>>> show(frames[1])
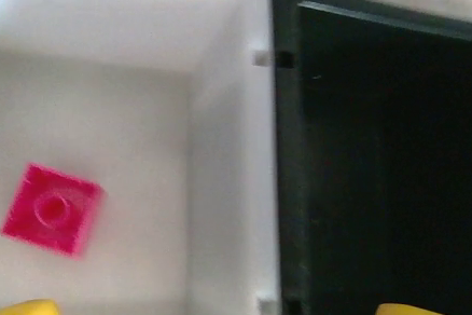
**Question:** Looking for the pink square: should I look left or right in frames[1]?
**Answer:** Left.

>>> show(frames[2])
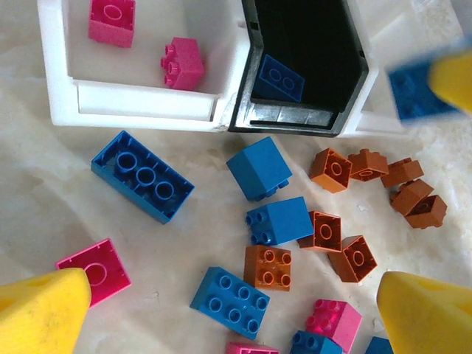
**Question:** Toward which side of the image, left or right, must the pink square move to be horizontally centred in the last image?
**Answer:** Left.

